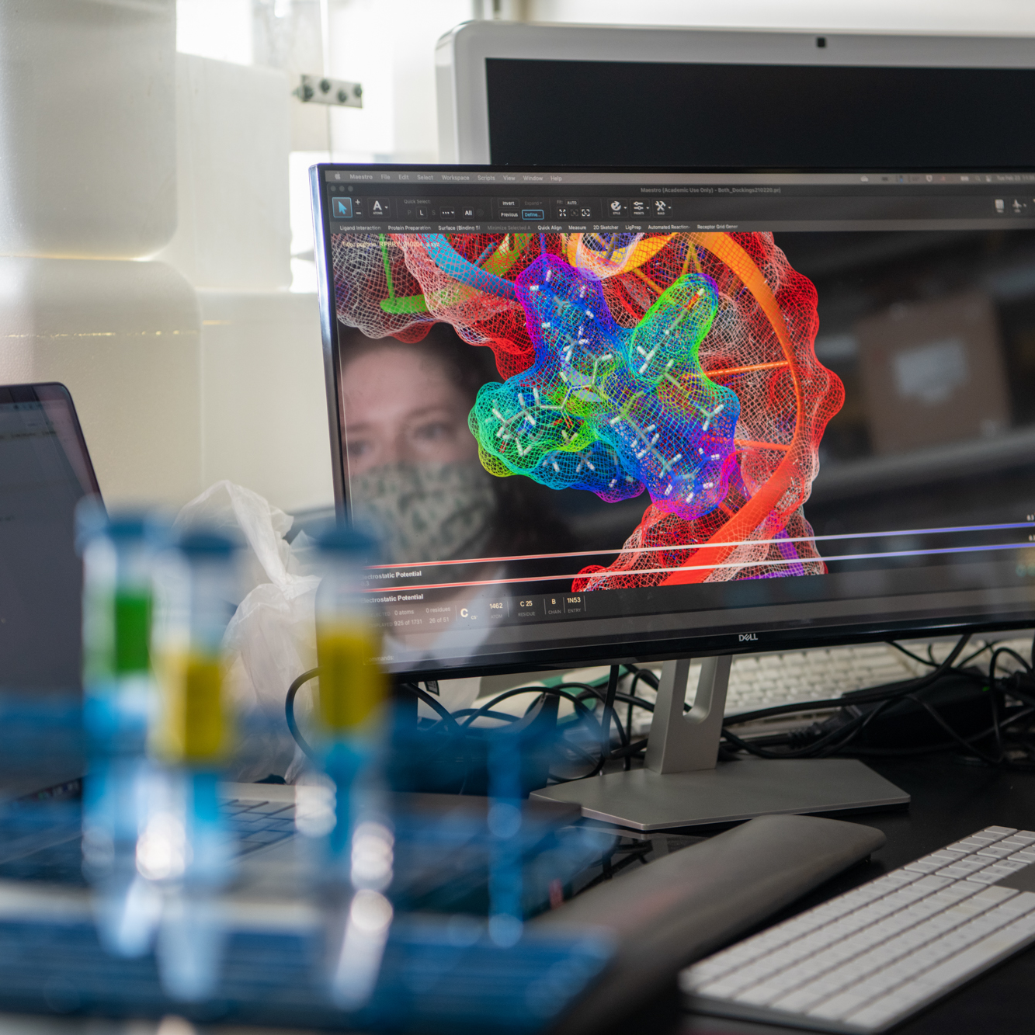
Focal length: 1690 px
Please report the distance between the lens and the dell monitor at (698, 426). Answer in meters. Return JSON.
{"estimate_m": 1.18}
